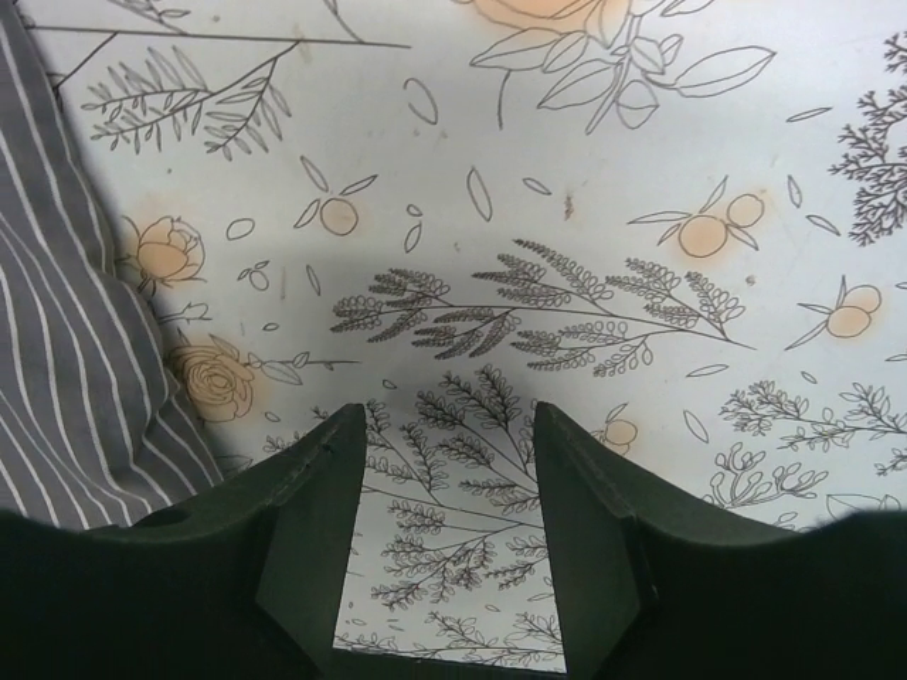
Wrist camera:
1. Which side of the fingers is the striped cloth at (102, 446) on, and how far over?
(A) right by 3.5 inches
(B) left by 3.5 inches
(B)
